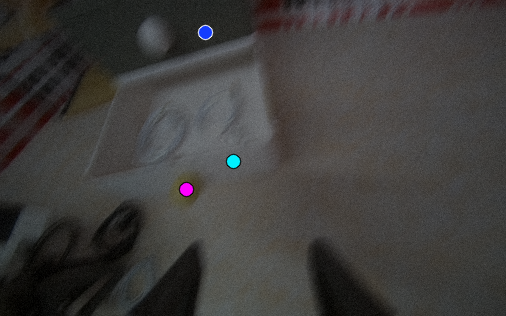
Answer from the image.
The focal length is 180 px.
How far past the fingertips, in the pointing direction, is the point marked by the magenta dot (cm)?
8

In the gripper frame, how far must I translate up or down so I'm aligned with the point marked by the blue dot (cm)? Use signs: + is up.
11

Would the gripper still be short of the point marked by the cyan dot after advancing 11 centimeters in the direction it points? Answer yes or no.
no

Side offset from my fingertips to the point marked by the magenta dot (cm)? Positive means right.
-7

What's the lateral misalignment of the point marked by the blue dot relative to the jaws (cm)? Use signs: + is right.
-6

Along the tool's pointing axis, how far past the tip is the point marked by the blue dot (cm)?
17

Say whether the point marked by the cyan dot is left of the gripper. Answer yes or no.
yes

